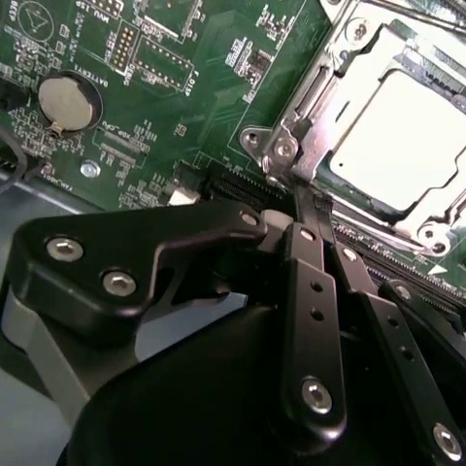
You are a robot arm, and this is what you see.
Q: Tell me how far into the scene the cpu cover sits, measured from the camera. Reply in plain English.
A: 140mm, roughly.
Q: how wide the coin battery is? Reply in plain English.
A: 23mm
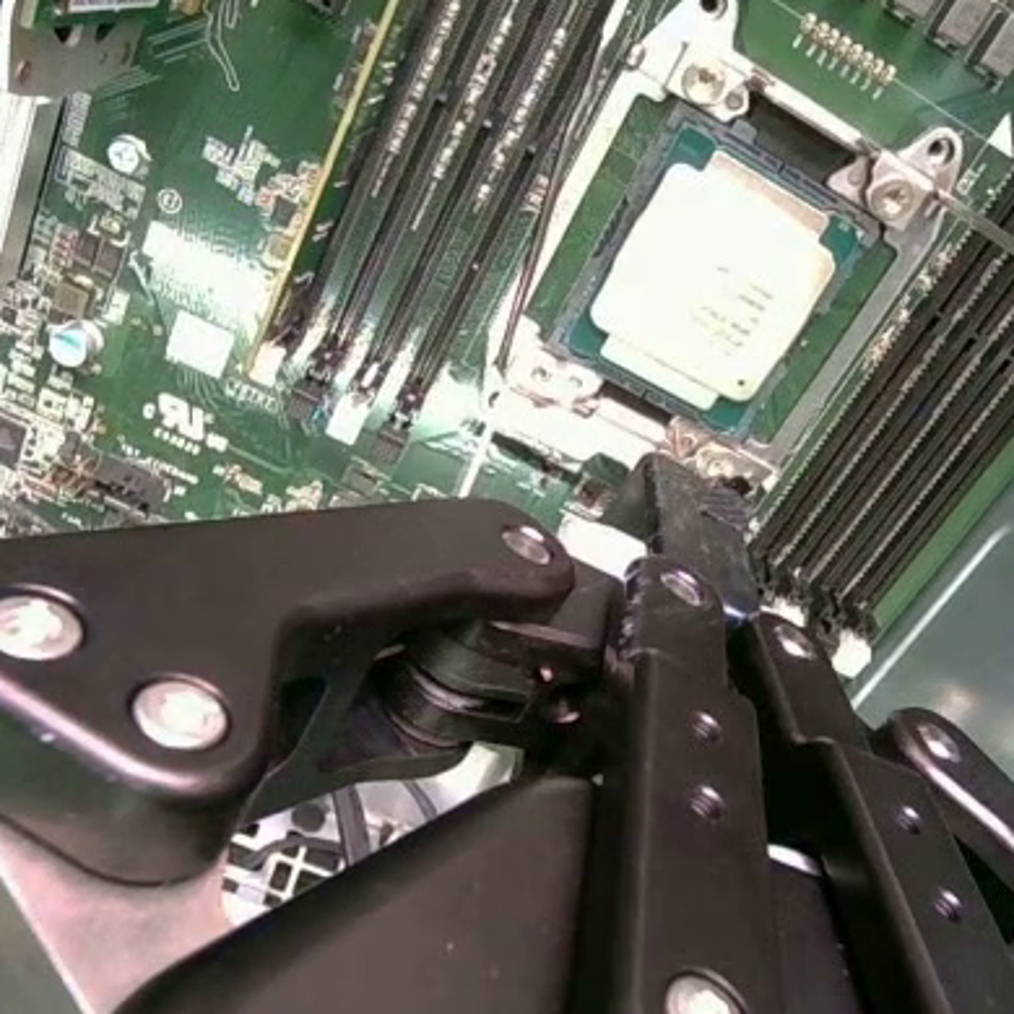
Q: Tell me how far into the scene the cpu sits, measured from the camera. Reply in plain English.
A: 219mm, roughly.
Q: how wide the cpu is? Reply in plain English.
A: 43mm
